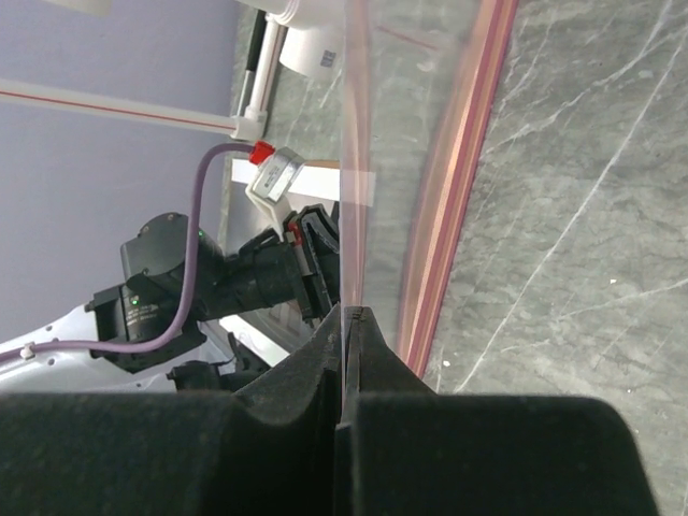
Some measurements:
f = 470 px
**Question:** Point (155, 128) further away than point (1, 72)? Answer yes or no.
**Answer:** yes

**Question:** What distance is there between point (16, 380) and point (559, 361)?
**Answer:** 446 mm

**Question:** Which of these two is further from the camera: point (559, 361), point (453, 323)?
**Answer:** point (453, 323)

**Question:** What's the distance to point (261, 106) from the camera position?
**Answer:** 708 mm

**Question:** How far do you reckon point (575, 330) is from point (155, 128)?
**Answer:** 742 mm

